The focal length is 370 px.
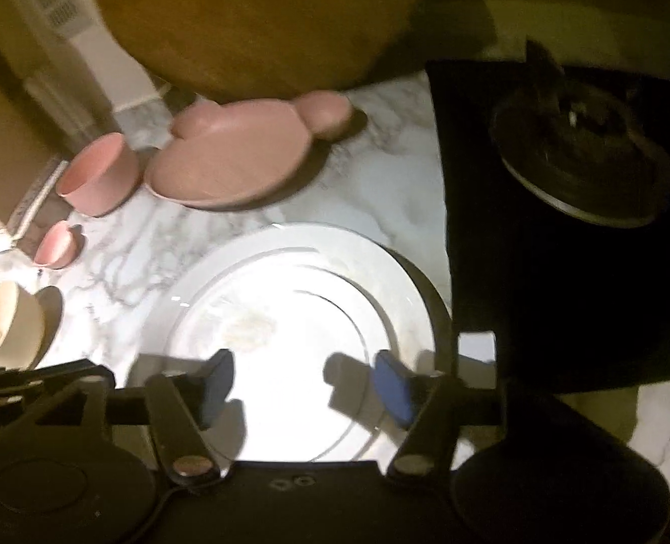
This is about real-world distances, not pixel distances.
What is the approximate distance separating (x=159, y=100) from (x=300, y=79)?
21.1 cm

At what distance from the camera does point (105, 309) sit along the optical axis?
0.325m

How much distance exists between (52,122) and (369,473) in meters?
0.589

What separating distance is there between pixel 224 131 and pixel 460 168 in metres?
0.283

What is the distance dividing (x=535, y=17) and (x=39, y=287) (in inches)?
30.92

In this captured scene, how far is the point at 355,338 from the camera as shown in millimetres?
248

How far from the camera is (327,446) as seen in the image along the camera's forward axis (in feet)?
0.699

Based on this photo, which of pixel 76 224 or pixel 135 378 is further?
pixel 76 224

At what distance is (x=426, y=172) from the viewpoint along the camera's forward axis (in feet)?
1.074

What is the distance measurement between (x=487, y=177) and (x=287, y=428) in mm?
255

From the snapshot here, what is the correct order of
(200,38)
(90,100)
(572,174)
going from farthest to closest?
(90,100), (200,38), (572,174)

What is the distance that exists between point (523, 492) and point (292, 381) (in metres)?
0.206

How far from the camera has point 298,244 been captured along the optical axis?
0.929 feet

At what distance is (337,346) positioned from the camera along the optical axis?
0.812ft

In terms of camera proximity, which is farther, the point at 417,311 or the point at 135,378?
the point at 135,378

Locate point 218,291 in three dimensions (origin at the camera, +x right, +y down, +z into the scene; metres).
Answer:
(-0.089, 0.015, 0.279)

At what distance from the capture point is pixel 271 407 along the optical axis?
0.235 metres

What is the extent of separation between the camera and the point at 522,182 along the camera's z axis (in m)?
0.284

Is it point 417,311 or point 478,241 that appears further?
point 478,241

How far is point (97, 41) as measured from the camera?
0.365 metres

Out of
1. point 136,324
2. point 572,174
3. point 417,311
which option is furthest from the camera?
point 136,324

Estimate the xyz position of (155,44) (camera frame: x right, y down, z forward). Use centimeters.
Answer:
(-21.5, -28.0, 36.0)

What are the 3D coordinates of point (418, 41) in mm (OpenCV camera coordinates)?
(123, -322, 447)
